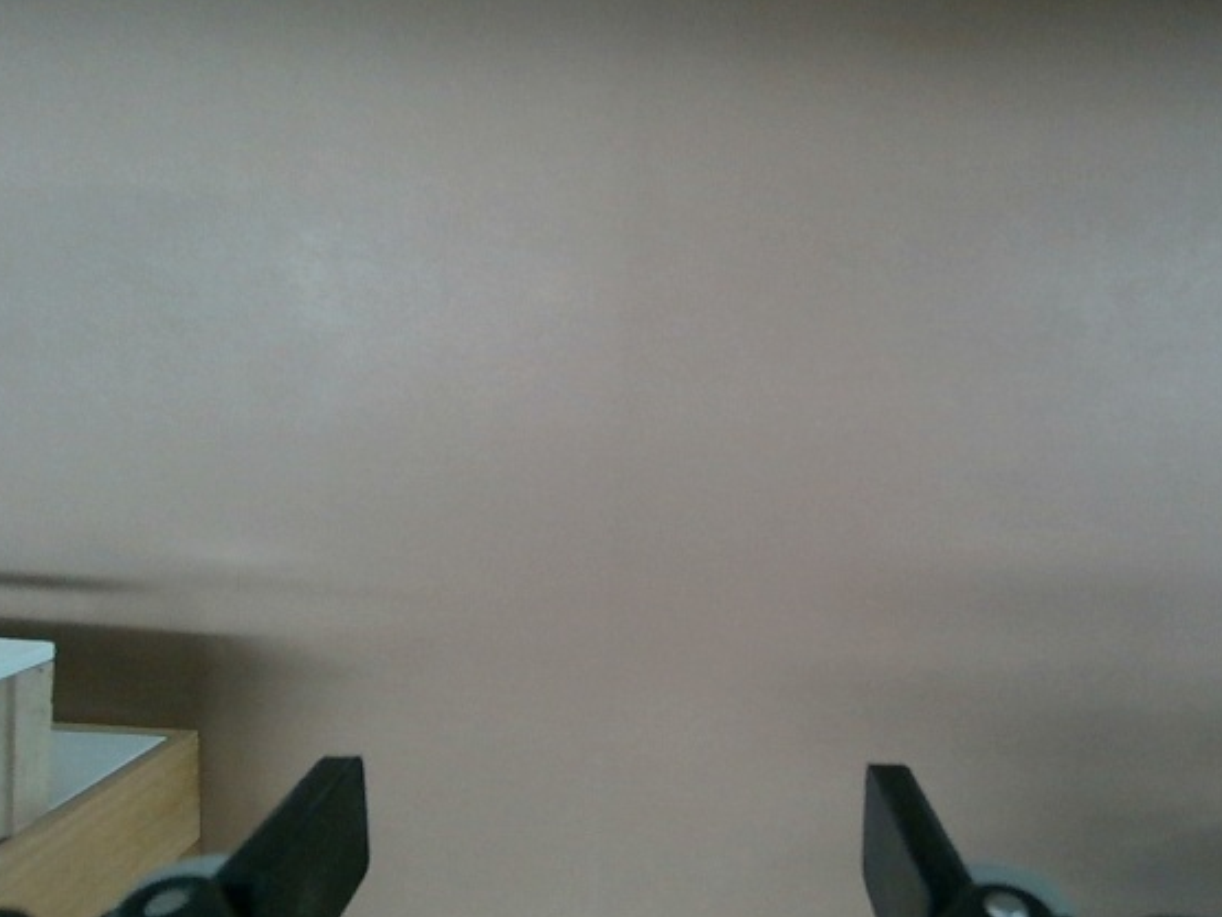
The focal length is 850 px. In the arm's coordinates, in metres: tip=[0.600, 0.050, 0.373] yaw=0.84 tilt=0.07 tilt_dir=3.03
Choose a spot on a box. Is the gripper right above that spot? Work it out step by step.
Box: at (9, 671)
Going straight down, the gripper lands at: (679, 530)
Gap right in the picture ≈ -0.324 m
Gap up in the picture ≈ -0.049 m
Picture right, in the arm's axes = (cos(yaw), sin(yaw)) = (cos(0.84), sin(0.84)) = (0.667, 0.745)
Picture up, in the arm's axes = (-sin(yaw), cos(yaw)) = (-0.745, 0.667)
Move = gap right × picture right + gap up × picture up = -0.324 × (0.667, 0.745) + (-0.049) × (-0.745, 0.667) = (-0.180, -0.274) m
Target = tip + move = (0.600, 0.050) + (-0.180, -0.274) = (0.420, -0.224) m
Distance to move = √((-0.180)² + (-0.274)²) = 0.328 m
Lined up (within 0.02 m)? 0.328 ≥ 0.02, so no
